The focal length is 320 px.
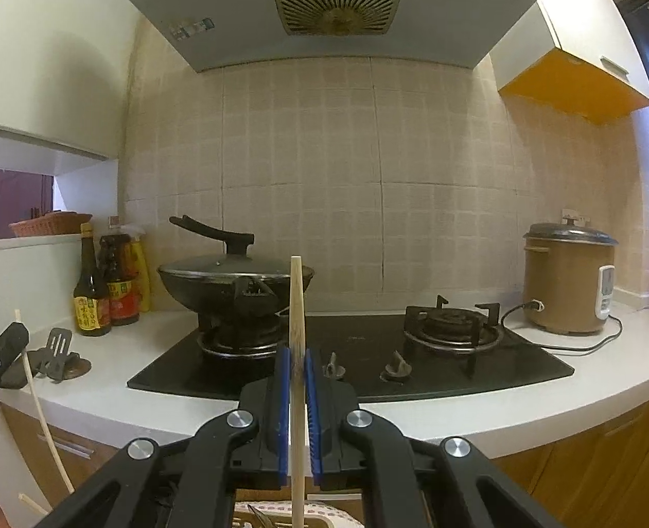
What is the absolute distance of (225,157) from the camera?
846mm

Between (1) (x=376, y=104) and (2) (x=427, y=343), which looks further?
(1) (x=376, y=104)

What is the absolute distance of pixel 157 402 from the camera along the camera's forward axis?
0.355 meters

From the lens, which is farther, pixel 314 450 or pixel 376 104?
pixel 376 104

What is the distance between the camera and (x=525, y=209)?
85.1cm

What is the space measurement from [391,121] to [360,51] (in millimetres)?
244

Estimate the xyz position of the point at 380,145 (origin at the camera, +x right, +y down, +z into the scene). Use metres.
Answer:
(0.160, -0.333, 0.841)

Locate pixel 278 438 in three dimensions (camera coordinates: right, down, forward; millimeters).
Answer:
(-11, 44, 72)

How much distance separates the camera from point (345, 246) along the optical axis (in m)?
0.870

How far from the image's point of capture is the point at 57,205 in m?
0.823

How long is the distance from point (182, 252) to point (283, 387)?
88.3 centimetres

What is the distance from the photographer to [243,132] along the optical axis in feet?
2.750

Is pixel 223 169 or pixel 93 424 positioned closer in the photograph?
pixel 93 424

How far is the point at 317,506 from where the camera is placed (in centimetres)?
30.7

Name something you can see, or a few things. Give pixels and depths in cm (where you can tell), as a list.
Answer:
- lidded wok (232, 278): 45.9 cm
- black gas hob (351, 363): 49.9 cm
- kitchen counter (454, 425): 31.4 cm
- rice cooker (569, 280): 55.4 cm
- wooden chopstick (298, 410)

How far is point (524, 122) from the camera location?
2.692 ft

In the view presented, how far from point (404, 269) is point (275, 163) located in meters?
0.468

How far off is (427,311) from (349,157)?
46.9cm
